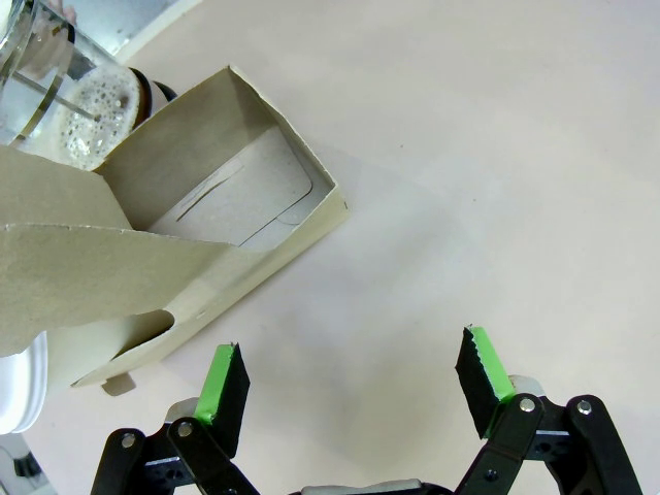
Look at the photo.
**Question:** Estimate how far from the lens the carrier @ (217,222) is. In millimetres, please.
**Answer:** 252 mm

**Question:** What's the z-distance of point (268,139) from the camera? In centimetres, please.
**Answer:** 25.0 cm

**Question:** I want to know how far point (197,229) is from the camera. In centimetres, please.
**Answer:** 25.4 cm

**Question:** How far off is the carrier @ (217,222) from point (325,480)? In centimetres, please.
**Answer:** 19.8 cm

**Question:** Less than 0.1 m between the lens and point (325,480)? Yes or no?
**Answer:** no

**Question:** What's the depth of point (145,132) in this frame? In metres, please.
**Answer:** 0.170 m

